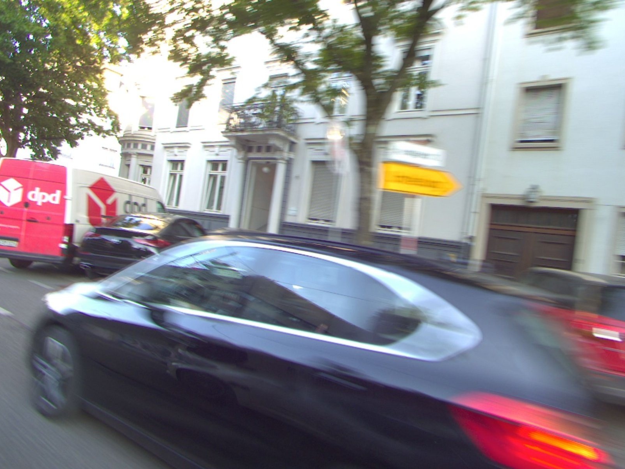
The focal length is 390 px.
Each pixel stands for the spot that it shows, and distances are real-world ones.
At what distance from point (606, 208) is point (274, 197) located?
10013mm

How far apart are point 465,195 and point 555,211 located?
228 cm

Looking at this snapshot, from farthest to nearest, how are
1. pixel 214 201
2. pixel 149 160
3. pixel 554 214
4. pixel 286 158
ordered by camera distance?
pixel 149 160, pixel 214 201, pixel 286 158, pixel 554 214

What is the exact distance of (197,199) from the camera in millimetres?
17312

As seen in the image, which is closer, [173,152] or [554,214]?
[554,214]

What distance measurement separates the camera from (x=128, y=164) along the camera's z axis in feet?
71.6

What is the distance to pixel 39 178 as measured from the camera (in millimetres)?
8791

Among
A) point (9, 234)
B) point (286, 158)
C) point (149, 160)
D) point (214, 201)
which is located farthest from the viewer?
point (149, 160)

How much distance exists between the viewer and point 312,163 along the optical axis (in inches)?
555

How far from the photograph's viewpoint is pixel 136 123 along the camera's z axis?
20.8 metres

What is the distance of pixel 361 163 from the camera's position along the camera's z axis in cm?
667

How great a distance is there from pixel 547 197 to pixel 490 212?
147 centimetres

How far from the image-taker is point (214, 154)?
55.7ft

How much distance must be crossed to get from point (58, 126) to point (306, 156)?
14.3 m

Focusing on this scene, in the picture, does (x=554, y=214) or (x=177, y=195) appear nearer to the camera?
(x=554, y=214)

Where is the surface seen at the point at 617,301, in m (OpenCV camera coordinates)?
(3.30, 0.70, 3.99)

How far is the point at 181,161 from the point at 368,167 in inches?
552

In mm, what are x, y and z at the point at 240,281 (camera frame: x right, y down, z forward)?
(-734, 461, 3969)

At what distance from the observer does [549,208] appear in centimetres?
979

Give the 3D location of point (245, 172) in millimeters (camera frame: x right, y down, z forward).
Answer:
(-2650, -2354, 15586)

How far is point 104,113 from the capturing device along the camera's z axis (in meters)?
15.0

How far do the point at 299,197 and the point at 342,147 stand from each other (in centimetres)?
910

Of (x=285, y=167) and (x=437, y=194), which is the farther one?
(x=285, y=167)
